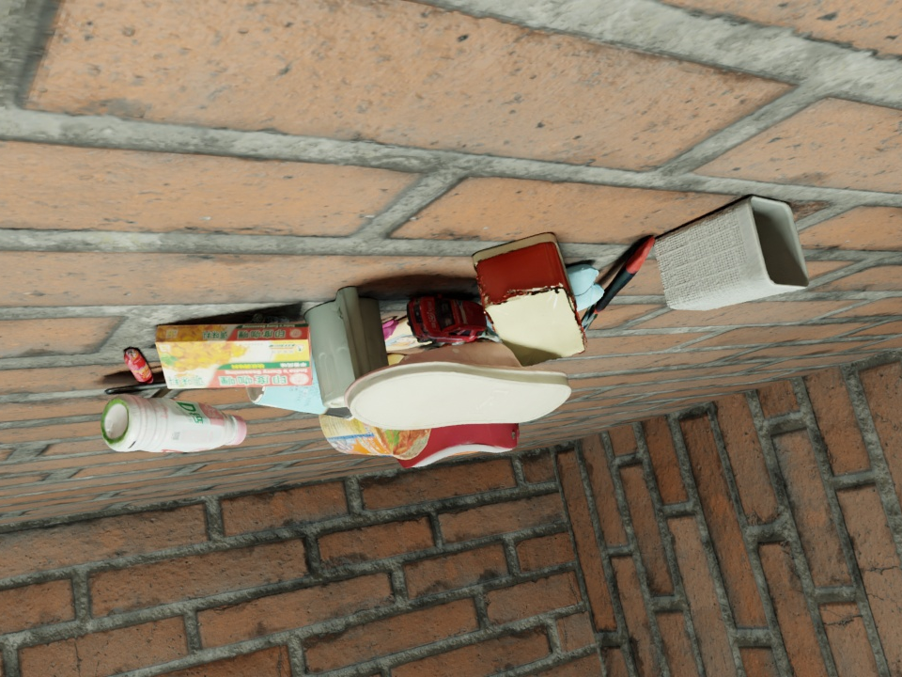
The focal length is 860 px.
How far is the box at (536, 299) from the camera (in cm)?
88.4
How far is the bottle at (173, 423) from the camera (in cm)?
108.3
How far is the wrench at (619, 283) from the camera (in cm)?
101.9
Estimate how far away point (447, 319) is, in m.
0.955
